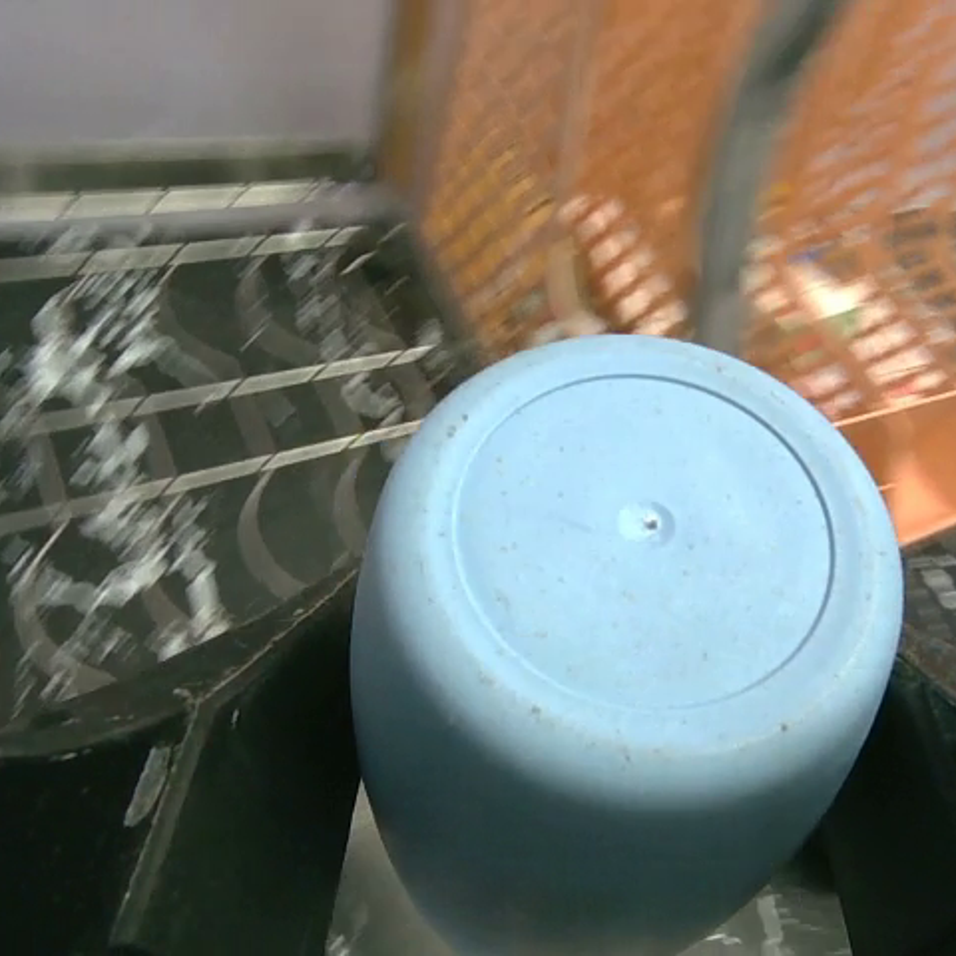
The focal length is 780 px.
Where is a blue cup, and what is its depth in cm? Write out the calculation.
Pixel: (632, 598)
Edges: (351, 645), (897, 645)
Span in the image = 897 - 351 = 546 px
Physical span ≈ 6.1 cm
Distance from the camera = focal length * physical span / span in the image = 780 * 6.1 / 546 = 8.7 cm
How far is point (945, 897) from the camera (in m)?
0.079
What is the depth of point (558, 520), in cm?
8.3
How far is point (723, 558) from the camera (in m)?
0.084
